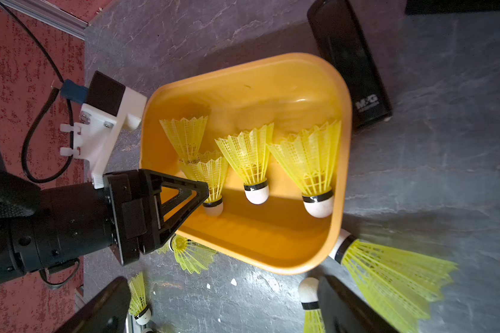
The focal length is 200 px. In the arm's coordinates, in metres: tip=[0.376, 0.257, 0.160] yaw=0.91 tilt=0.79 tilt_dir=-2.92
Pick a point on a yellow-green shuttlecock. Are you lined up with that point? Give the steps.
Yellow-green shuttlecock: pixel (140, 310)
Going straight down, the gripper lands at: (308, 229)
Error right in the image ~ -0.287 m
Error up in the image ~ -0.180 m
Image right, in the arm's axes = (cos(yaw), sin(yaw)) = (cos(0.91), sin(0.91)) = (0.614, 0.790)
Image up, in the arm's axes = (-sin(yaw), cos(yaw)) = (-0.790, 0.614)
Move = error right * image right + error up * image up = -0.287 * (0.614, 0.790) + (-0.180) * (-0.790, 0.614) = (-0.034, -0.337) m
Goal = tip + move = (0.376, 0.257) + (-0.034, -0.337) = (0.342, -0.080) m
Length of the move = sqrt((-0.034)**2 + (-0.337)**2) = 0.339 m
Lined up (within 0.02 m)? 0.339 >= 0.02, so no
